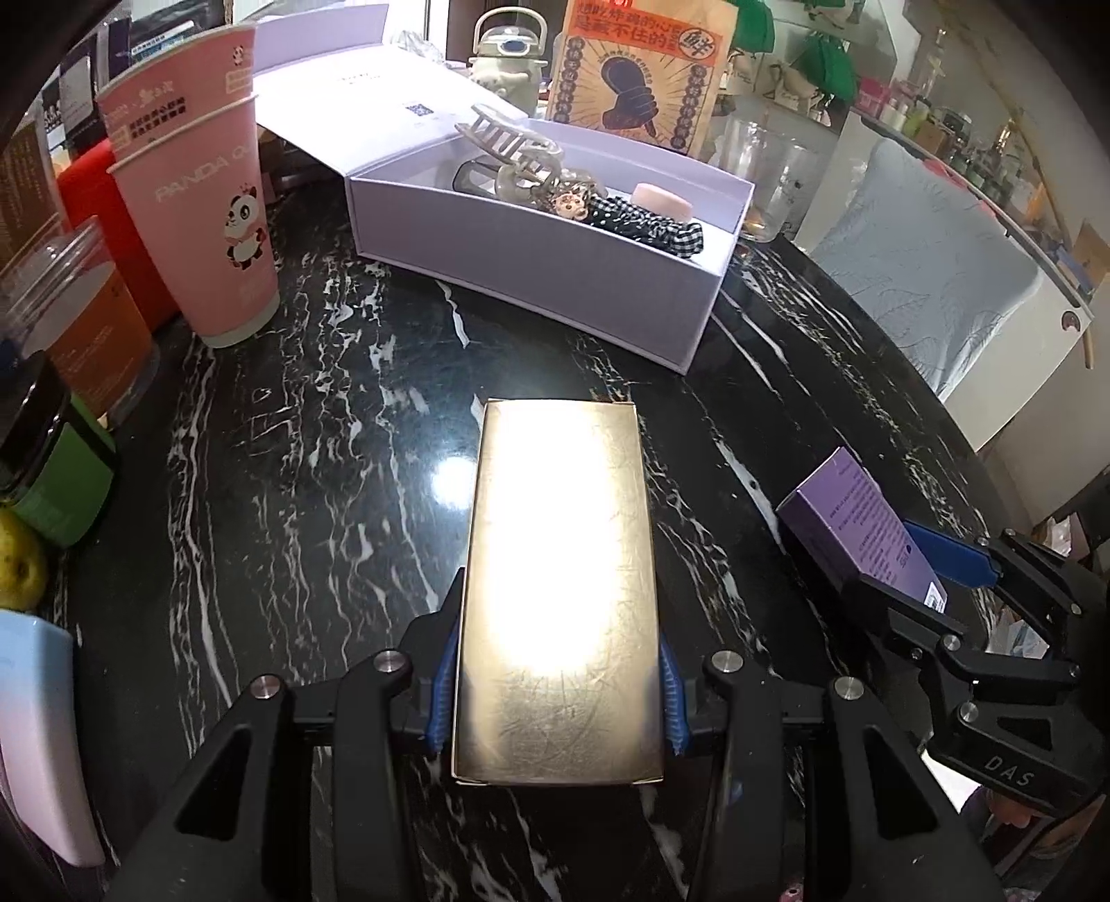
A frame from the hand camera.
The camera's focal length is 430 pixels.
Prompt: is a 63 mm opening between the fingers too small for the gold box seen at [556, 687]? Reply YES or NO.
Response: NO

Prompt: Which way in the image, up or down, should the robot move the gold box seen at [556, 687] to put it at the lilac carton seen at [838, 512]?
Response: up

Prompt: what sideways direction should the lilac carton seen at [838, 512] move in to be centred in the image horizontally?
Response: left

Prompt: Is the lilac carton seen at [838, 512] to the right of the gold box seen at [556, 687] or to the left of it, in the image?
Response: right

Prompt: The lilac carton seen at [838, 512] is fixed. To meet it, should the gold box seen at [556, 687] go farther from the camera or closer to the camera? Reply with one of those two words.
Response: farther

